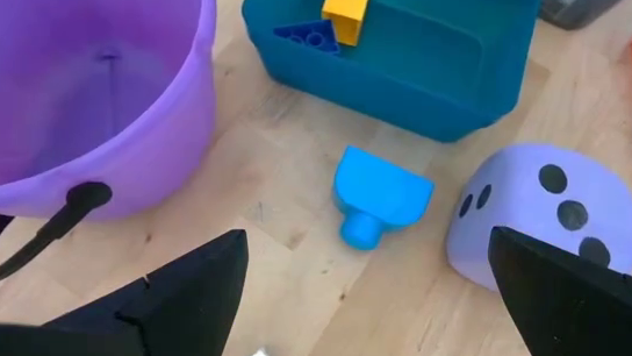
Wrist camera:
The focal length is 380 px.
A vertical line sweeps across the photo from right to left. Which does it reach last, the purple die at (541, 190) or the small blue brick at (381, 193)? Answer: The small blue brick.
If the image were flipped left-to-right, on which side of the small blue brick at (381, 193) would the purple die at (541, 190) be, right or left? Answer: Left.
